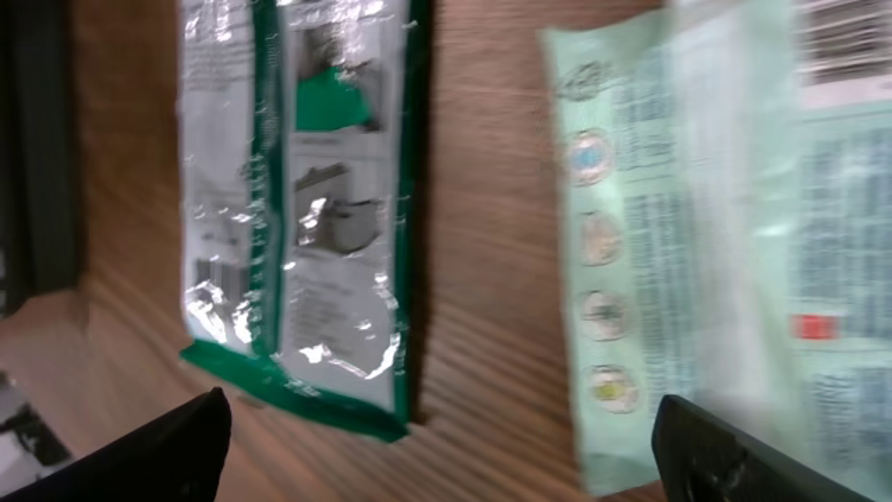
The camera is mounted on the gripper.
Q1. How far off is the barcode at pixel (218, 274) from the hand's fingertips? Measure in cm. Leave out the unit.
A1. 16.2

Q2. Along the gripper's pointing direction, how far is the fingertip plane from the green packet at pixel (304, 71)? Measure in cm. Leave out the unit.
A2. 11.5

Q3. If the gripper were to line up with the green packet at pixel (304, 71), would it shift left or right?
A3. left

